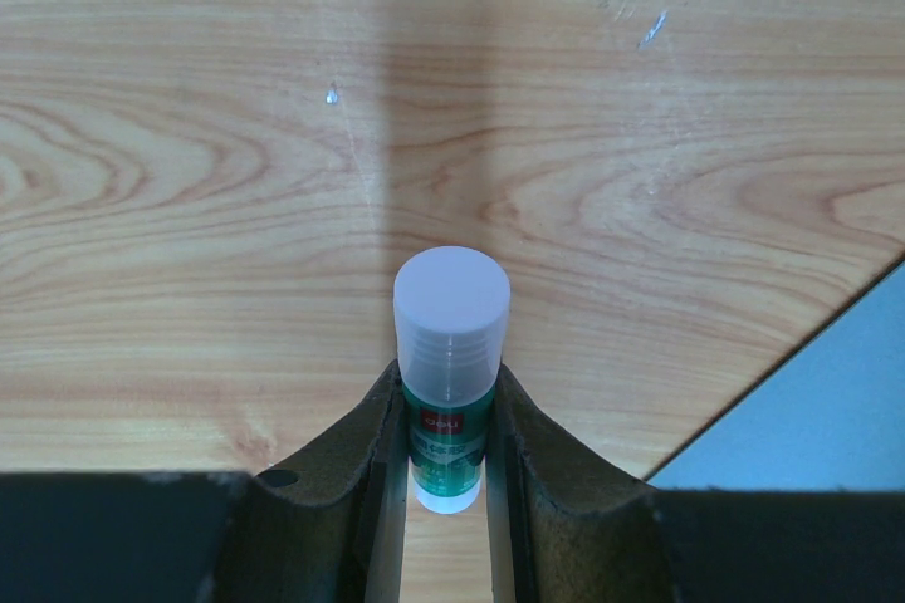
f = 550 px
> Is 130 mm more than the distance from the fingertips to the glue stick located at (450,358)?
Yes.
